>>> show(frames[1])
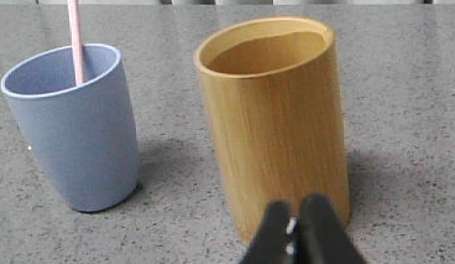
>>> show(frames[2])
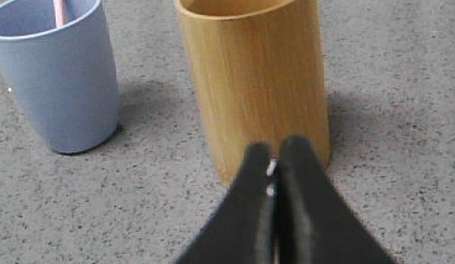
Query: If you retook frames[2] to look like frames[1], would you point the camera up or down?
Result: up
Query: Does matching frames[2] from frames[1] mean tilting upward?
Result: no
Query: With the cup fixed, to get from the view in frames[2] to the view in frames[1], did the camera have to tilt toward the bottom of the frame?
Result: no
